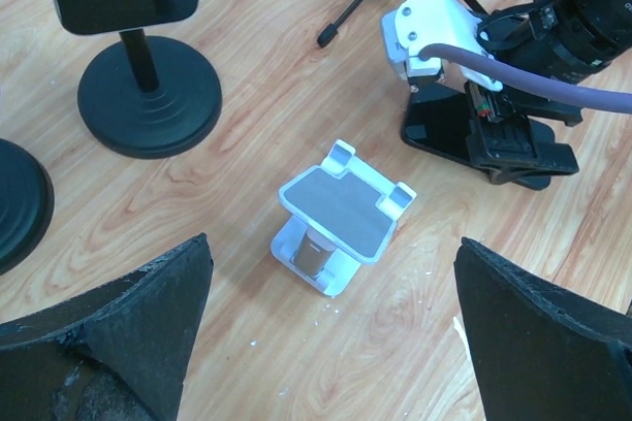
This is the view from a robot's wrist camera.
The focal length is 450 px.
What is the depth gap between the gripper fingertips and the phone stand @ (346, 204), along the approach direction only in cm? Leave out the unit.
8.4
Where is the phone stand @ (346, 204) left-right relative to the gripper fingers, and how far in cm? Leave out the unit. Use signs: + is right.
0.6
